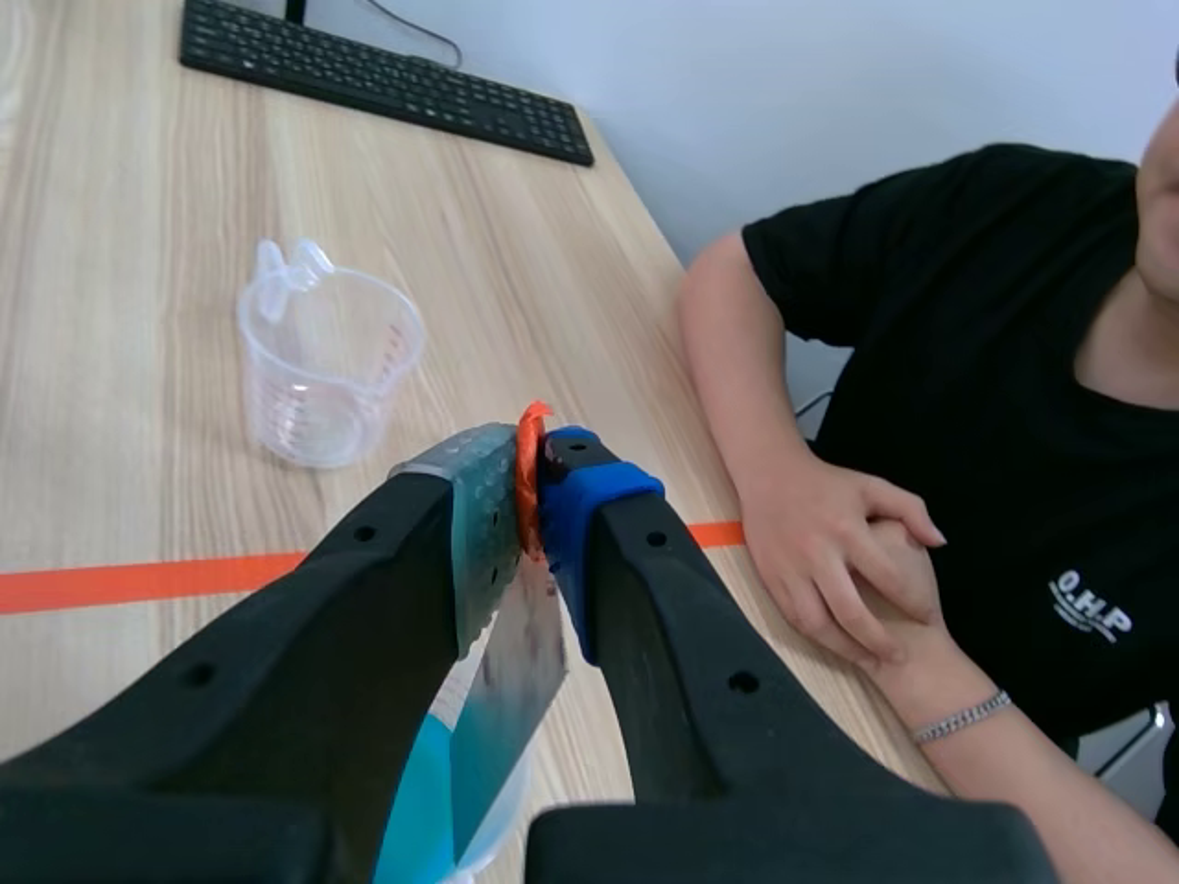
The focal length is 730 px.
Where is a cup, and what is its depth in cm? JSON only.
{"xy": [334, 336], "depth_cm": 43.1}
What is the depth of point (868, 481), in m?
0.497
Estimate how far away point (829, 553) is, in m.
0.464
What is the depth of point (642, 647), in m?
0.081
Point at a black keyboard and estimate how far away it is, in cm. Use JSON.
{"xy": [227, 41], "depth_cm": 65.7}
